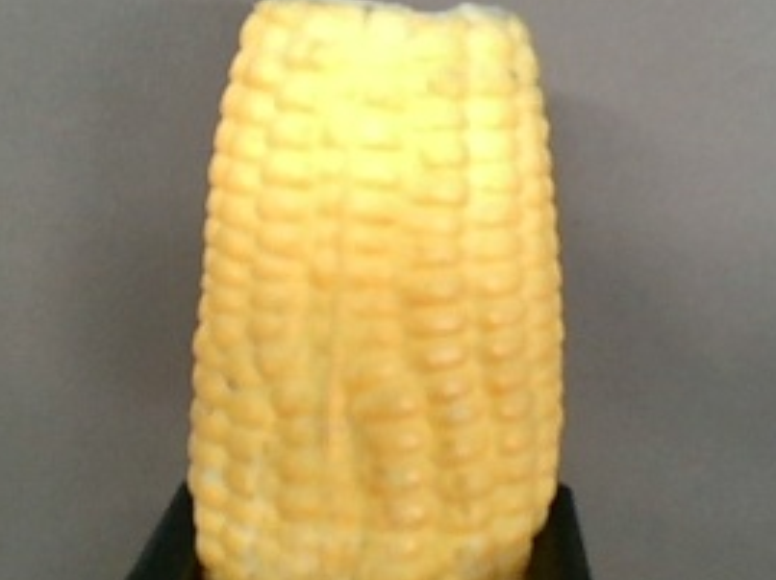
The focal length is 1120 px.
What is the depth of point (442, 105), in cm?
13.2
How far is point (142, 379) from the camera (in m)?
0.182
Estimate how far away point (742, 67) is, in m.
0.185
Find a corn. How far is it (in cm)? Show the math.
Location: (379, 318)
Endpoints: (194, 409), (560, 425)
Size in pixels = sqrt((560 - 194)**2 + (425 - 409)**2) = 366 px
Physical size ~ 4.5 cm
Distance = focal length * physical size / size in pixels = 1120 * 4.5 / 366 = 13.8 cm
